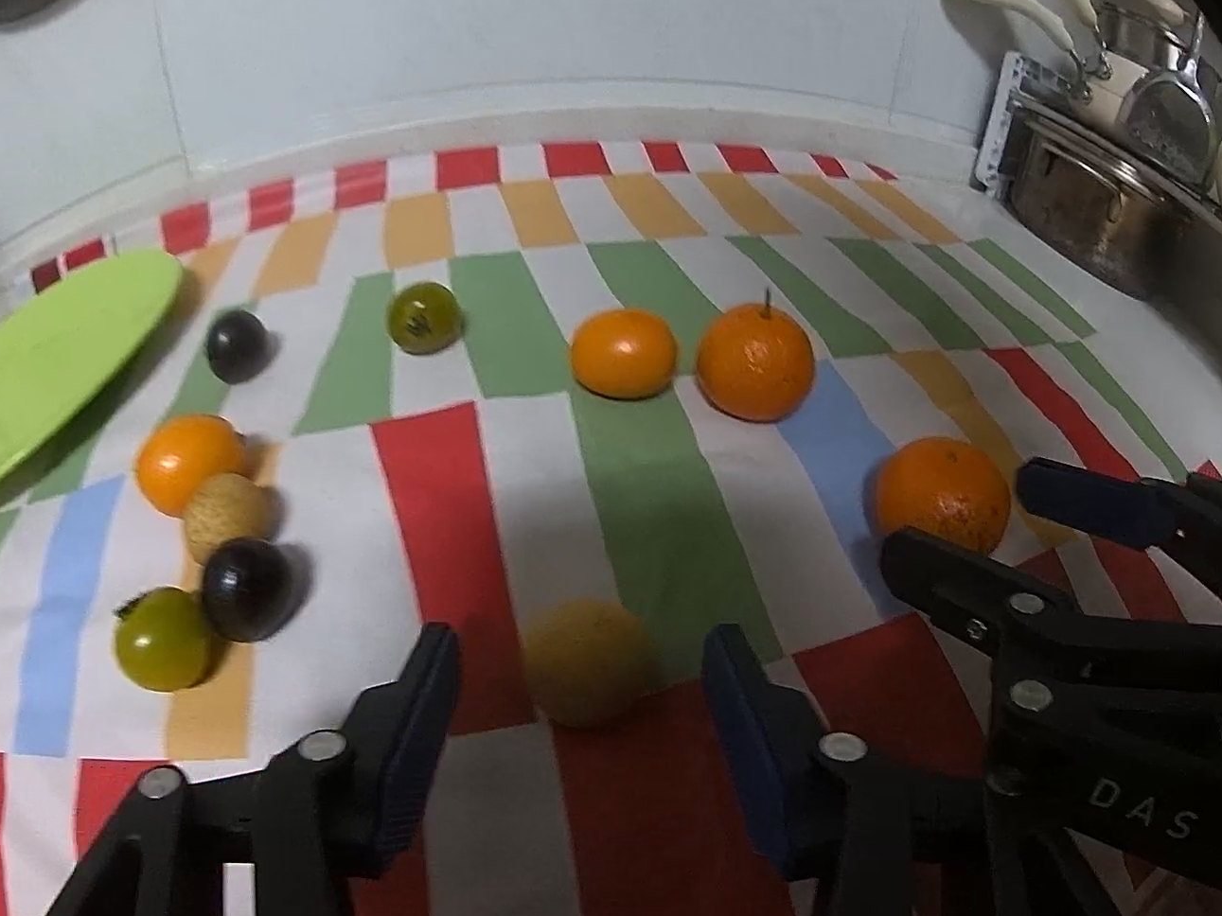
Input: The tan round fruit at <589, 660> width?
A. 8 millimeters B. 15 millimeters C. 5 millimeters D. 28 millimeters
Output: D
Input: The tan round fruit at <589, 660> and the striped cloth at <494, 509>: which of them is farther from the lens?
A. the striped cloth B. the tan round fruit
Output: A
